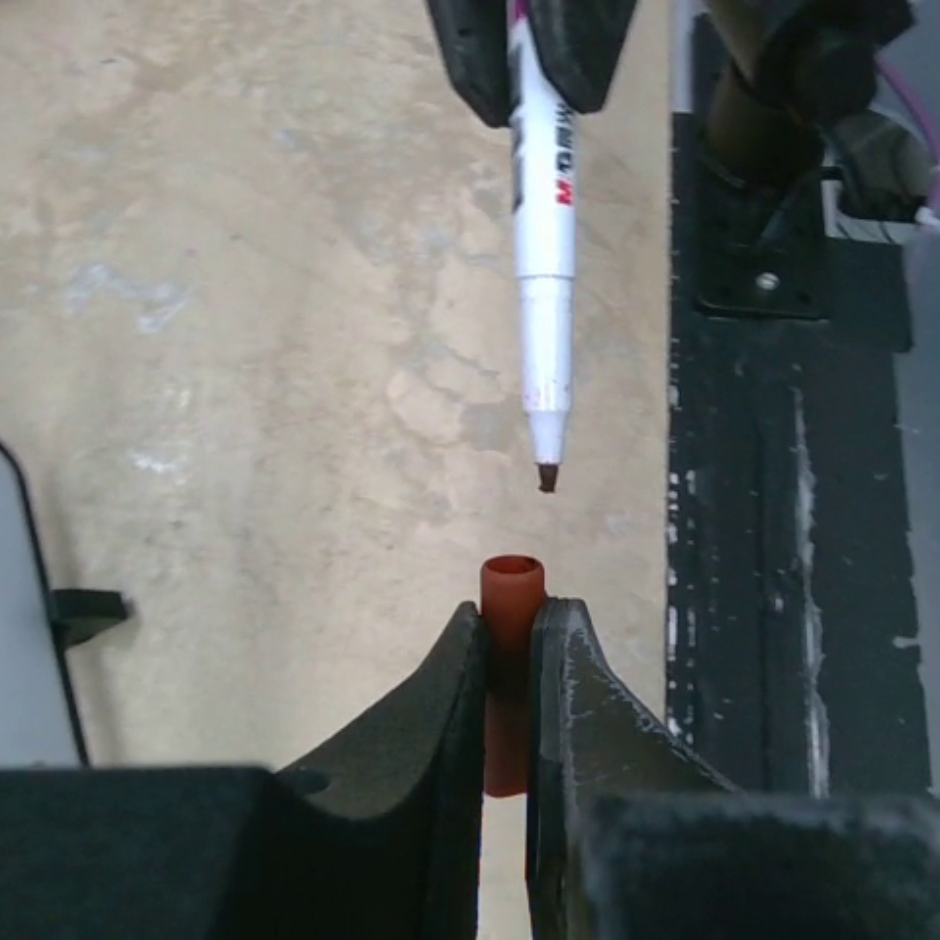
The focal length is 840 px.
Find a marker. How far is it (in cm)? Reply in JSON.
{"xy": [539, 122], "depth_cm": 12.6}
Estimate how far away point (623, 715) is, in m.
0.093
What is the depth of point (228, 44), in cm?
45.9
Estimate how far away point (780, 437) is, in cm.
39.8
